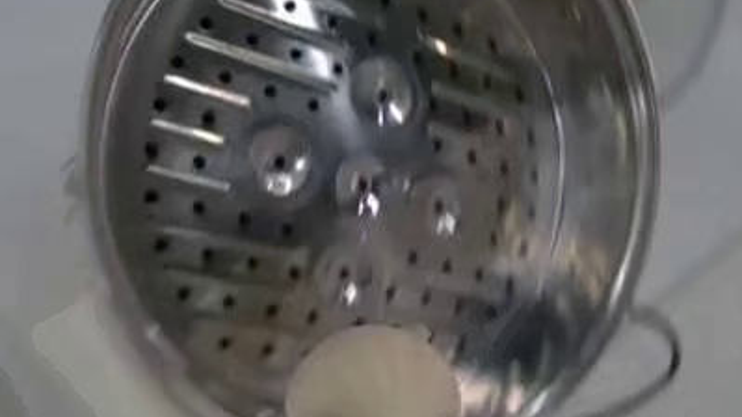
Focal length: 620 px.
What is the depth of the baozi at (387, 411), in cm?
22.8
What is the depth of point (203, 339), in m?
0.339
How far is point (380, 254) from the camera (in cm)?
36.2
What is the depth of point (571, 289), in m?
0.354
